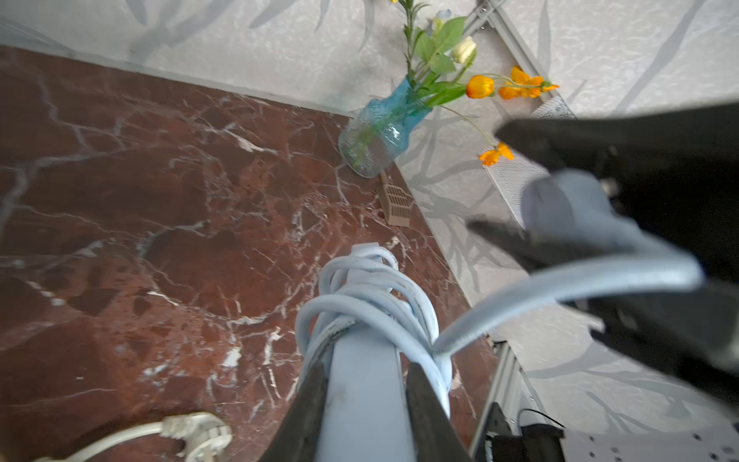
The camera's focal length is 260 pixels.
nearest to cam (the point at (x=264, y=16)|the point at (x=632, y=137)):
The point at (x=632, y=137).
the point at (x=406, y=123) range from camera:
0.53 metres.
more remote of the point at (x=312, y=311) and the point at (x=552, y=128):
The point at (x=312, y=311).
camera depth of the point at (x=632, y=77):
0.52 metres.
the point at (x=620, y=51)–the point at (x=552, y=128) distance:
0.68 metres.
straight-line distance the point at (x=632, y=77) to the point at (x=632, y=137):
0.67 metres.
